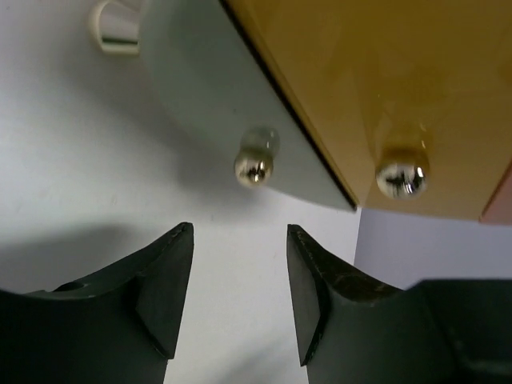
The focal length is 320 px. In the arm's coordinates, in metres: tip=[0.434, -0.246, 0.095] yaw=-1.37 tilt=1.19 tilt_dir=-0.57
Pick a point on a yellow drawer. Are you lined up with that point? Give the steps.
Yellow drawer: pixel (379, 76)
Going straight down, the gripper lands at: (135, 213)
Offset right in the image ≈ -0.011 m, ignoring height (the point only appears right of the landing spot because of the viewpoint)
Offset up in the image ≈ 0.062 m
Image right, in the arm's axes = (cos(yaw), sin(yaw)) = (cos(-1.37), sin(-1.37)) = (0.199, -0.980)
Image up, in the arm's axes = (-sin(yaw), cos(yaw)) = (0.980, 0.199)
Move = offset right · image right + offset up · image up = -0.011 · (0.199, -0.980) + 0.062 · (0.980, 0.199) = (0.059, 0.023) m
Target = tip + move = (0.434, -0.246) + (0.059, 0.023) = (0.493, -0.223) m
Distance to move = √(0.059² + 0.023²) = 0.063 m
Lined up (within 0.02 m)? 0.063 ≥ 0.02, so no
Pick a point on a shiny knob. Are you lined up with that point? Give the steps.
Shiny knob: pixel (402, 171)
Going straight down, the gripper lands at: (135, 213)
Offset right in the image ≈ 0.029 m
Offset up in the image ≈ 0.029 m
Image right, in the arm's axes = (cos(yaw), sin(yaw)) = (cos(-1.37), sin(-1.37)) = (0.199, -0.980)
Image up, in the arm's axes = (-sin(yaw), cos(yaw)) = (0.980, 0.199)
Move = offset right · image right + offset up · image up = 0.029 · (0.199, -0.980) + 0.029 · (0.980, 0.199) = (0.034, -0.023) m
Target = tip + move = (0.434, -0.246) + (0.034, -0.023) = (0.468, -0.269) m
Distance to move = √(0.034² + (-0.023)²) = 0.041 m
Lined up (within 0.02 m)? 0.041 ≥ 0.02, so no
